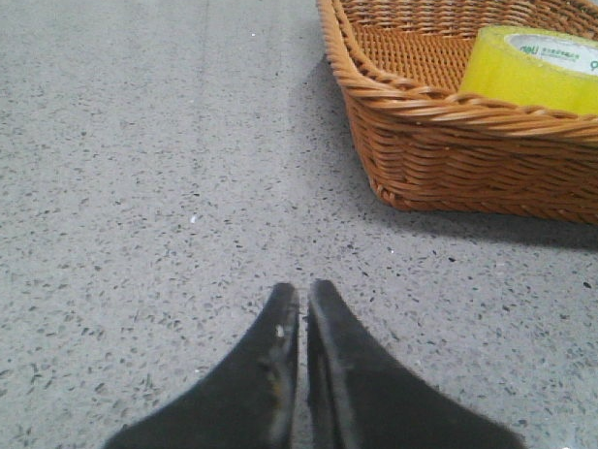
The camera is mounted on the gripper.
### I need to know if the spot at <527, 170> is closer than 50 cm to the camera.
Yes.

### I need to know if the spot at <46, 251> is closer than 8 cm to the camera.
No.

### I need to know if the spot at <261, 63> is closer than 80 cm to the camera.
Yes.

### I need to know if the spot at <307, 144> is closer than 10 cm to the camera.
No.

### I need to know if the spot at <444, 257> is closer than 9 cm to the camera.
No.

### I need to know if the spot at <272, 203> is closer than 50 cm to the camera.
Yes.

